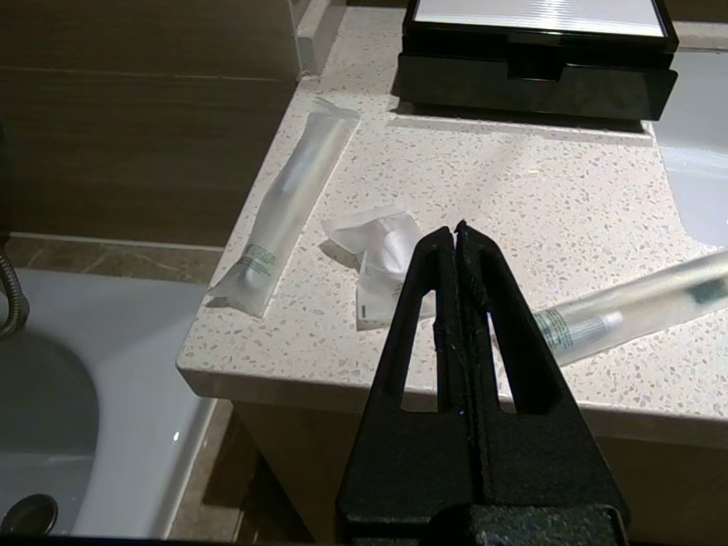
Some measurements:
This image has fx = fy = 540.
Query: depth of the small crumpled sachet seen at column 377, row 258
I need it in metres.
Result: Maybe 0.338 m.
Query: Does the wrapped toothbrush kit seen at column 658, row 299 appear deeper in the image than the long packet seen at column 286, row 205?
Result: nope
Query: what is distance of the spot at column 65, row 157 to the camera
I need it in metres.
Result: About 0.645 m.
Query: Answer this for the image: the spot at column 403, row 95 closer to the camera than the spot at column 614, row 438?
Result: nope
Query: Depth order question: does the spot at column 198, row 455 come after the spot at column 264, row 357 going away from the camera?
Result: yep
